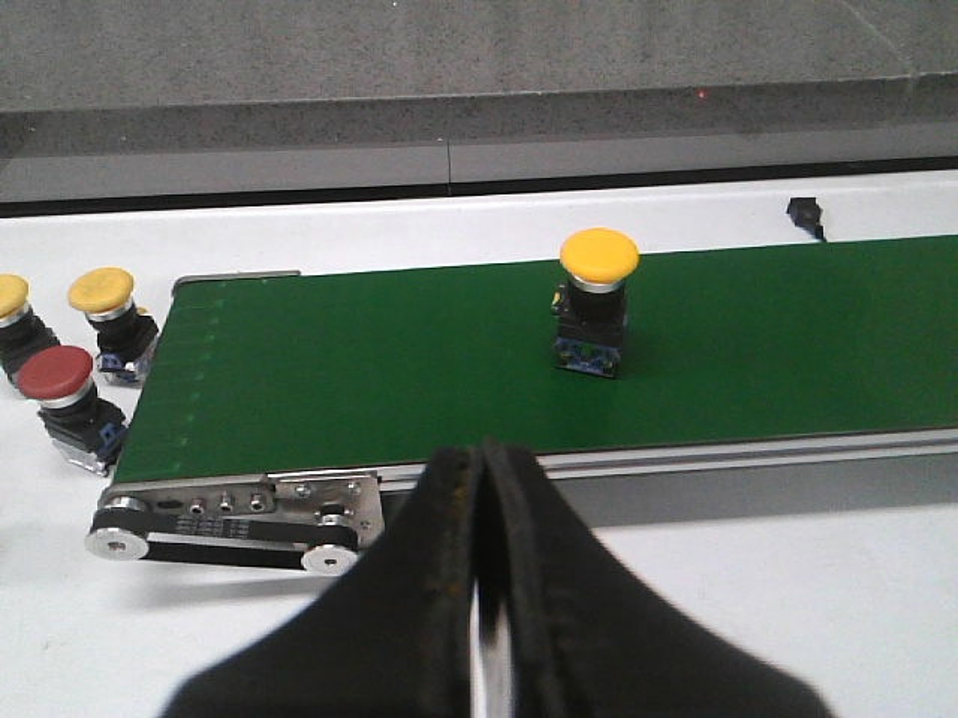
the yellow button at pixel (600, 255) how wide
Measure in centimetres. 3.7
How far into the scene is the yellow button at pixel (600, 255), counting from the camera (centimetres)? 35.4
